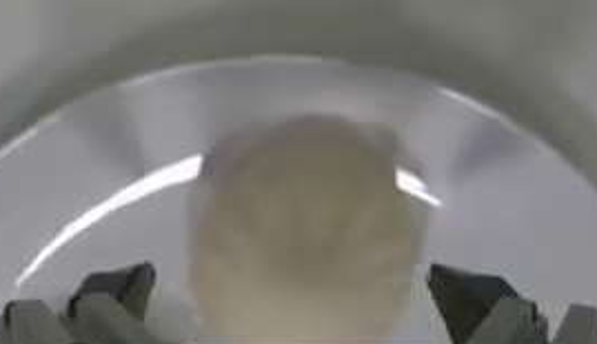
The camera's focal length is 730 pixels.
The surface at (580, 112) — depth?
Options: 28.4 cm | 49.3 cm
-> 28.4 cm
Checking: how far is the surface at (267, 49) from the surface at (114, 149)?
Options: 3.7 cm | 6.7 cm
-> 6.7 cm
how far away is the surface at (169, 49) from the camera in this shot
Options: 146.9 cm | 83.0 cm | 26.5 cm | 46.9 cm
-> 26.5 cm
What distance is there between the surface at (336, 298) and the surface at (367, 269)?
Options: 1.6 cm | 3.3 cm
-> 1.6 cm
depth of the surface at (362, 298)
Options: 89.5 cm | 27.7 cm | 49.8 cm | 161.0 cm
-> 27.7 cm
depth from camera for the surface at (336, 298)
Options: 27.6 cm | 48.1 cm | 84.1 cm
-> 27.6 cm
